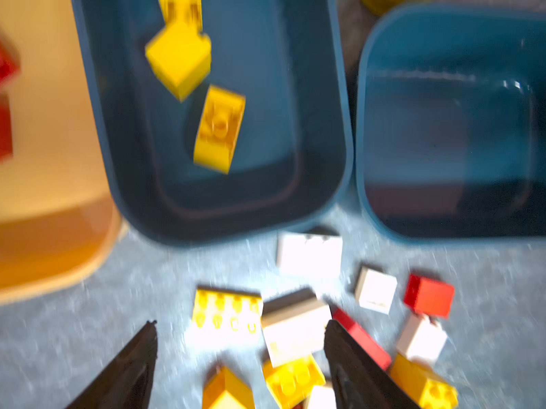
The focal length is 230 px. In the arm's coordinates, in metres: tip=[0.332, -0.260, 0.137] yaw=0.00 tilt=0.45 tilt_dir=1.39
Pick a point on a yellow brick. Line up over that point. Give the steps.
Yellow brick: pixel (221, 117)
Spot straight below the gripper: (227, 256)
Error right in the image ≈ -0.006 m
Error up in the image ≈ 0.116 m
Image right, in the arm's axes = (cos(yaw), sin(yaw)) = (cos(0.00), sin(0.00)) = (1.000, 0.000)
Image up, in the arm's axes = (-sin(yaw), cos(yaw)) = (0.000, 1.000)
Move = error right * image right + error up * image up = -0.006 * (1.000, 0.000) + 0.116 * (0.000, 1.000) = (-0.006, 0.116) m
Goal = tip + move = (0.332, -0.260) + (-0.006, 0.116) = (0.326, -0.144) m
Length of the move = sqrt((-0.006)^2 + 0.116^2) = 0.116 m
Lined up to begin with (within 0.02 m)? 0.116 >= 0.02, so no
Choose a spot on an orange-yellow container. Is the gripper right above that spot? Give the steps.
Orange-yellow container: pixel (19, 222)
Spot straight below the gripper: (227, 256)
Error right in the image ≈ -0.181 m
Error up in the image ≈ 0.034 m
Image right, in the arm's axes = (cos(yaw), sin(yaw)) = (cos(0.00), sin(0.00)) = (1.000, 0.000)
Image up, in the arm's axes = (-sin(yaw), cos(yaw)) = (0.000, 1.000)
Move = error right * image right + error up * image up = -0.181 * (1.000, 0.000) + 0.034 * (0.000, 1.000) = (-0.181, 0.034) m
Goal = tip + move = (0.332, -0.260) + (-0.181, 0.034) = (0.151, -0.226) m
Length of the move = sqrt((-0.181)^2 + 0.034^2) = 0.184 m
Lined up (within 0.02 m)? 0.184 >= 0.02, so no
